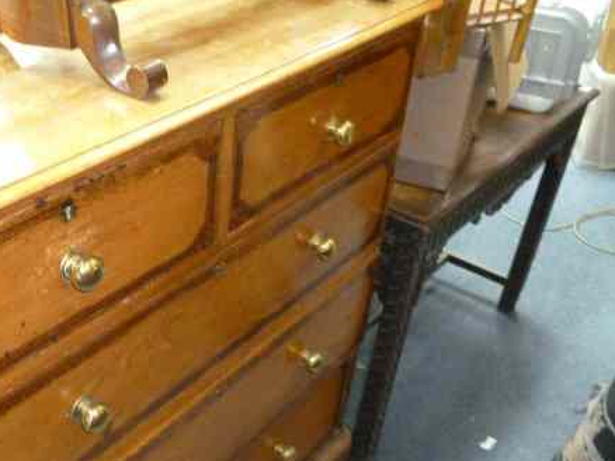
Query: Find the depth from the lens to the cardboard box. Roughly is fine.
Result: About 2.3 m from the camera.
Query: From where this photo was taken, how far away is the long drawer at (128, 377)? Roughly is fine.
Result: Looks like 1.8 m.
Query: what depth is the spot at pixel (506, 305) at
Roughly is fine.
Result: Roughly 3.1 m from the viewpoint.
